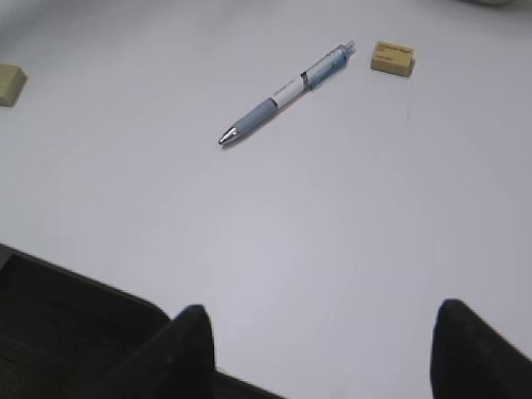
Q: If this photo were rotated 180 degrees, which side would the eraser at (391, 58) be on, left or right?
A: left
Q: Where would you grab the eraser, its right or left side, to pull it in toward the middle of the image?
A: left
